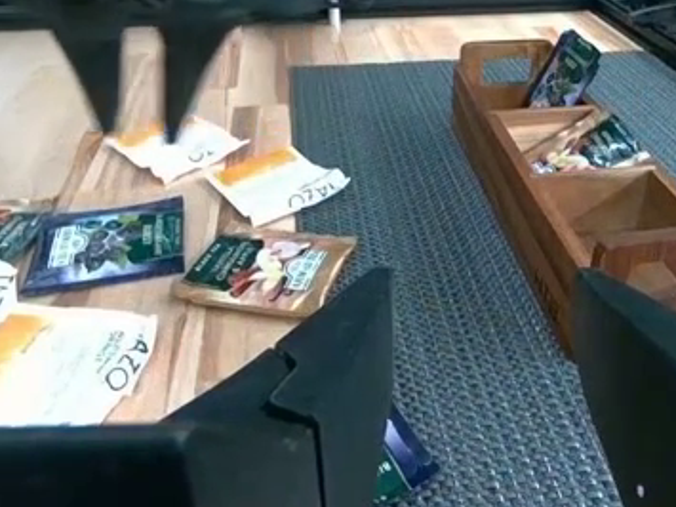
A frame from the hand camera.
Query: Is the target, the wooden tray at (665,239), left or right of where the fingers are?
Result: right
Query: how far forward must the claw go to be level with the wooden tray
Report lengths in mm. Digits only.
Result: 131
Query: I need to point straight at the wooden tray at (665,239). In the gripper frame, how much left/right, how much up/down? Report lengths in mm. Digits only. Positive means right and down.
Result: [84, 52]
